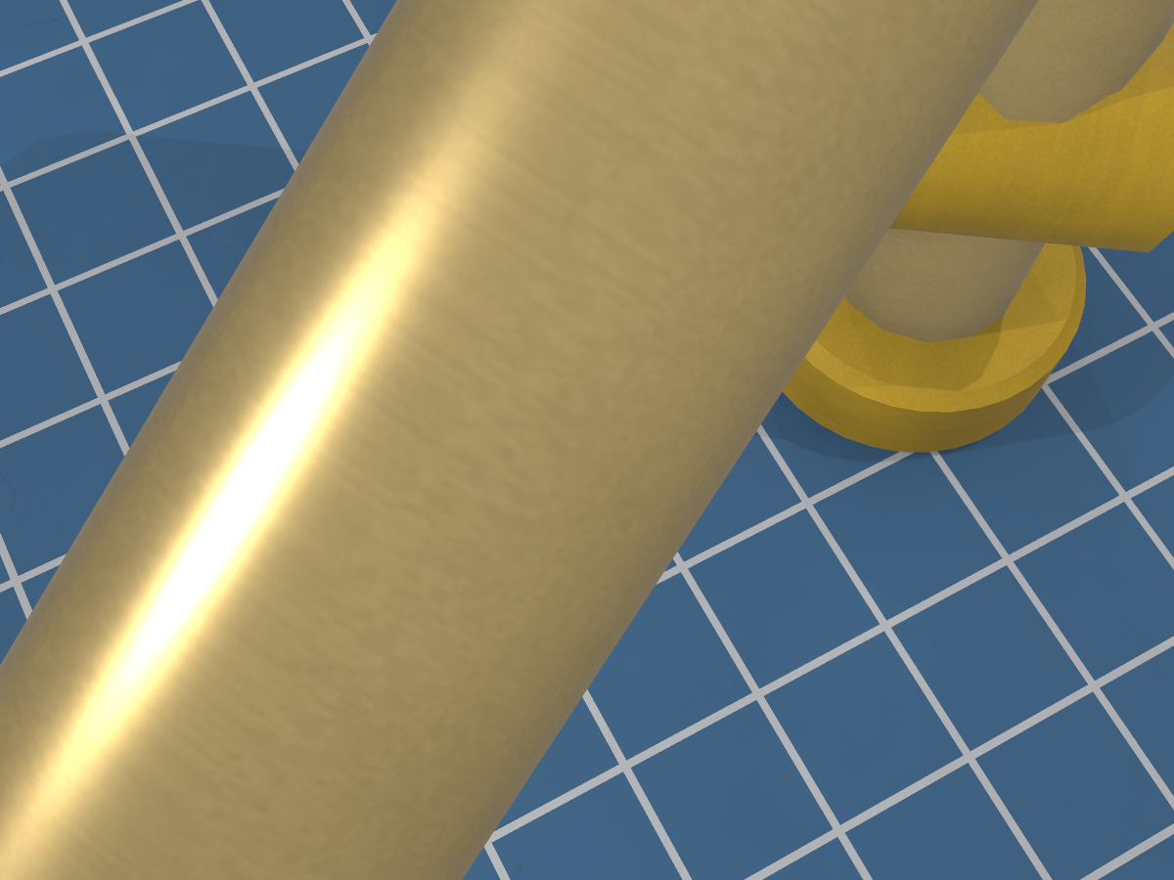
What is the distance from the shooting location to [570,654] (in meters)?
0.15

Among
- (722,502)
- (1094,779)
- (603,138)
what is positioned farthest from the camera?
(722,502)

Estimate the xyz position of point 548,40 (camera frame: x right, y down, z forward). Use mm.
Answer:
(-3, -34, 131)

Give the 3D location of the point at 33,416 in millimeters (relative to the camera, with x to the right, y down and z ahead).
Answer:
(-158, -7, 435)

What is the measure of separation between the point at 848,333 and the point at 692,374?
28.3cm

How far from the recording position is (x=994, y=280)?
1.264 ft

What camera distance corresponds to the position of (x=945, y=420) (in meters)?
0.41

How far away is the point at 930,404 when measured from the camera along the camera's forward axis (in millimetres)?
408

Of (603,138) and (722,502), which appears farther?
(722,502)

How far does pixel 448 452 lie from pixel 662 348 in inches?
0.83

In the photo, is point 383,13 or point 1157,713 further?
point 383,13

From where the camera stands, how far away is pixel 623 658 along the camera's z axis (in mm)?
411

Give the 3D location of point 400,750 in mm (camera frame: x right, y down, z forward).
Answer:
(-17, 29, 140)

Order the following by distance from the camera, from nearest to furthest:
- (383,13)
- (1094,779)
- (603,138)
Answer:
(603,138)
(1094,779)
(383,13)

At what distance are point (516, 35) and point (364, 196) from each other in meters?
0.02

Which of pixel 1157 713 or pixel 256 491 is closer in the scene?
pixel 256 491

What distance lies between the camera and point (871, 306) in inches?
16.15

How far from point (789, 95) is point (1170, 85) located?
221 millimetres

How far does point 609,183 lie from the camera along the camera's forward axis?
0.13m

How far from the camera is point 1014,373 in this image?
41.0 centimetres

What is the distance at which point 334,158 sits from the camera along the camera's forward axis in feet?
0.46

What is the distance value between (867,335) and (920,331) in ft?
0.05

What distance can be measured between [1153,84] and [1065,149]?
0.85 inches
